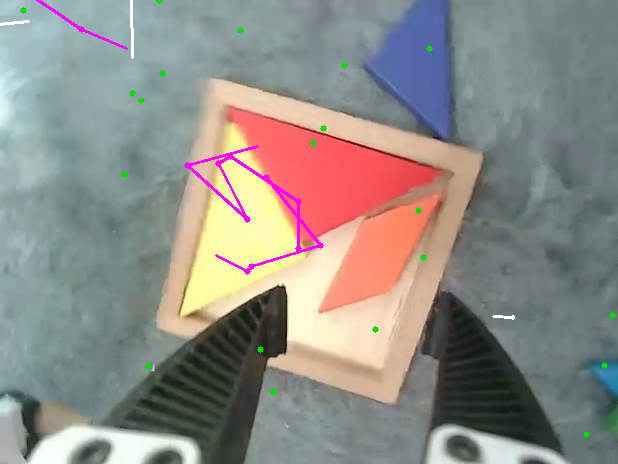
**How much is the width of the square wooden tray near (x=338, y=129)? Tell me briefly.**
About 124 mm, judging by the image.

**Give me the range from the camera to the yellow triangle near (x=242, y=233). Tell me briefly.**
Roughly 200 mm.

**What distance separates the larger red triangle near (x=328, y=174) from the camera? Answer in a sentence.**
Its depth is about 190 mm.

